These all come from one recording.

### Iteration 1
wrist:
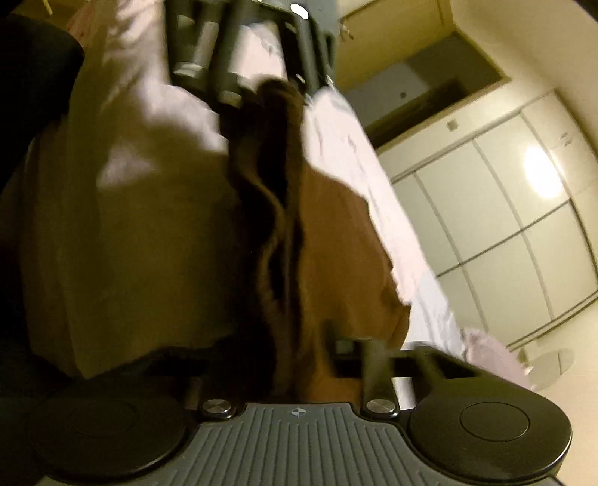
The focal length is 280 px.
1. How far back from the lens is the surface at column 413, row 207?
Roughly 2.21 m from the viewpoint.
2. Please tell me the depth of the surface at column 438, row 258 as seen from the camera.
Close to 2.12 m.

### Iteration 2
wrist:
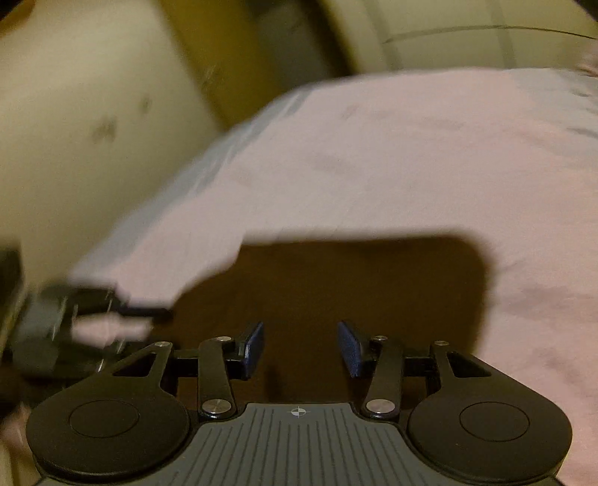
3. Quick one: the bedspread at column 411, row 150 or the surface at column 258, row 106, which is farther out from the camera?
The surface at column 258, row 106 is further away.
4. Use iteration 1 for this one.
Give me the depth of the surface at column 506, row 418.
About 0.04 m.

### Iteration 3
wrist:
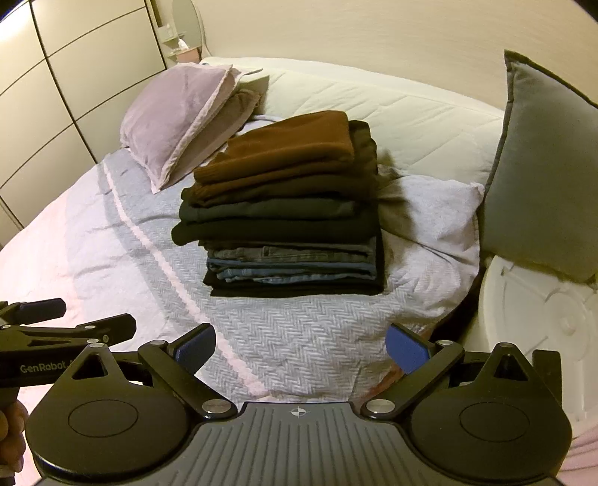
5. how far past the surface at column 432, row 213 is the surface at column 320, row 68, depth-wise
0.24 m more distance.
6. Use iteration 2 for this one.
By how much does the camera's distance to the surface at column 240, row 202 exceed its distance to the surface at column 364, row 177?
By about 0.10 m.
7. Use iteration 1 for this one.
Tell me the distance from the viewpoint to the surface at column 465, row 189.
I'd say 1.99 m.
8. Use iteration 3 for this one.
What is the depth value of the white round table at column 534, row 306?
Its depth is about 0.41 m.
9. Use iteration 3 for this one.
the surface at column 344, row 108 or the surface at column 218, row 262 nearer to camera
The nearer one is the surface at column 218, row 262.
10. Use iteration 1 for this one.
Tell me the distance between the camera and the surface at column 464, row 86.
Estimated at 2.46 m.
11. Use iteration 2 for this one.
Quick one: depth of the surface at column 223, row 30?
That's 1.63 m.
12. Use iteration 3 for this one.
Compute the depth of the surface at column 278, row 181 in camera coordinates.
The camera is 0.40 m from the surface at column 278, row 181.
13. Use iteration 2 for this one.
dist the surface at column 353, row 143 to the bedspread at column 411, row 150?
Just about 0.14 m.
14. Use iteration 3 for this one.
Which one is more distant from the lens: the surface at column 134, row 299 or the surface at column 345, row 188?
The surface at column 134, row 299, by depth.
